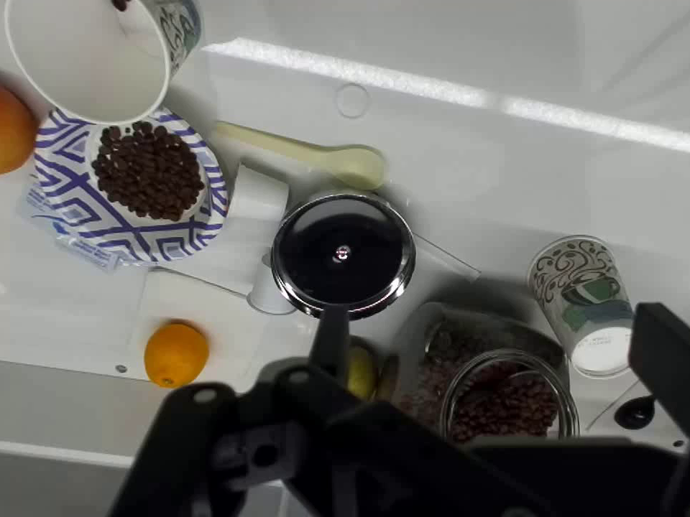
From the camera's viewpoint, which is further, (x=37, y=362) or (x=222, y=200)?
(x=37, y=362)

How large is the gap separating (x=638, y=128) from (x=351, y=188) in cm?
24.7

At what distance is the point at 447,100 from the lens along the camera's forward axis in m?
0.42

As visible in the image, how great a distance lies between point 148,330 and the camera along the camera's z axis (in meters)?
0.59

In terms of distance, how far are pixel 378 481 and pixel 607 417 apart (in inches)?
25.30

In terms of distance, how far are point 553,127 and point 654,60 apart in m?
0.09

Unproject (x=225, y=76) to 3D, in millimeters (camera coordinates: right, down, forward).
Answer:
(-93, -144, 427)

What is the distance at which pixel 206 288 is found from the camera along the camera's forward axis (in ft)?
1.80

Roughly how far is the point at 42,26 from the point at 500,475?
0.38 m

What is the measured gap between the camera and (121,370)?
2.076ft

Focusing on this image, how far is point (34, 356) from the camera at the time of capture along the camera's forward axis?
63.1cm

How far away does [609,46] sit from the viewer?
0.39 meters

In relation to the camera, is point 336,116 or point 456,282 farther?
point 456,282

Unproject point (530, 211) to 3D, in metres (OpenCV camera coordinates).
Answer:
(0.171, -0.044, 0.473)

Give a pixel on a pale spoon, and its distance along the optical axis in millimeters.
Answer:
[304,154], 453 millimeters

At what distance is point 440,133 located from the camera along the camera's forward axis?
438 mm

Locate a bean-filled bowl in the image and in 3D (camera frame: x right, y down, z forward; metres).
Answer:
[72,205], at (-0.231, -0.046, 0.476)

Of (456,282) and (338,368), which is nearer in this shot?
(338,368)

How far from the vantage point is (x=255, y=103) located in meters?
0.44
